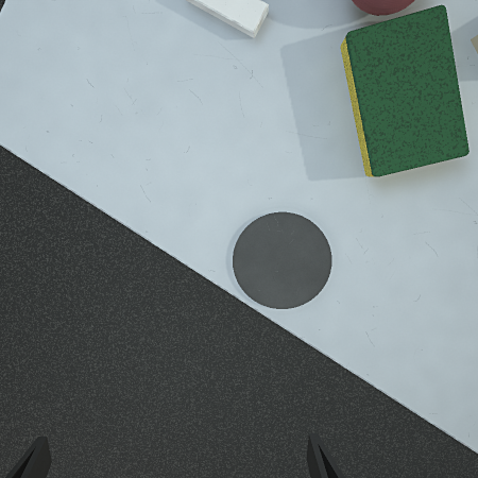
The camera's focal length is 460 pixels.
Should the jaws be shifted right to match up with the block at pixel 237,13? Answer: Yes.
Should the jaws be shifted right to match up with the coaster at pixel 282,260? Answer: Yes.
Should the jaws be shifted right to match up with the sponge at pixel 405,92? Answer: Yes.
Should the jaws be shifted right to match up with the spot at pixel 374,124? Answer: Yes.
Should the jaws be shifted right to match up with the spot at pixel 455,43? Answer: Yes.
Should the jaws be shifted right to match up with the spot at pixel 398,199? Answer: Yes.
